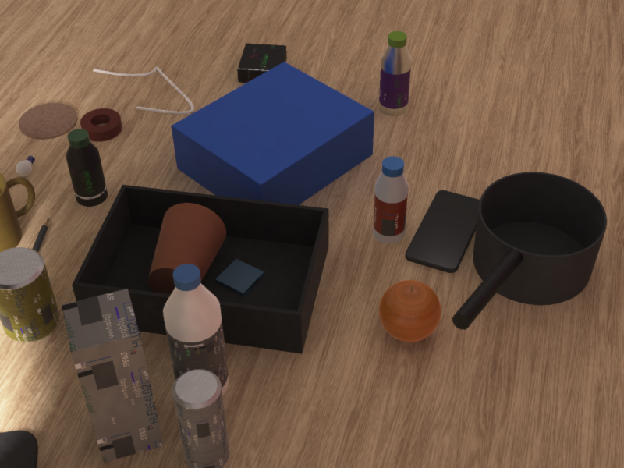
From the camera's viewpoint, is the box @ (x=259, y=60) closer in than pixel (x=588, y=207)? (Y/N)
Answer: N
If I'm looking through this camera, how far away is the pot @ (x=537, y=228)? Tell me briefly.
Answer: Maybe 1.38 m.
What's the distance to the phone @ (x=444, y=232) from the camera position? Tell me briefly.
Answer: Roughly 1.37 m from the viewpoint.
Is pixel (x=443, y=67) nearer the camera than pixel (x=352, y=441), or is it the reverse? Tell me briefly.
Answer: The nearer one is pixel (x=352, y=441).
Please report the distance between the lens and pixel (x=239, y=345). Tell me briefly.
Answer: Roughly 1.23 m.
Could you estimate how far pixel (x=235, y=377) is from the camera? Tell me briefly.
Answer: About 1.19 m from the camera.
Camera distance of pixel (x=129, y=265)? Tell me briefly.
Answer: Close to 1.34 m.
What distance is pixel (x=166, y=441) from the camera at? Tell me briefly.
Answer: Looks like 1.13 m.
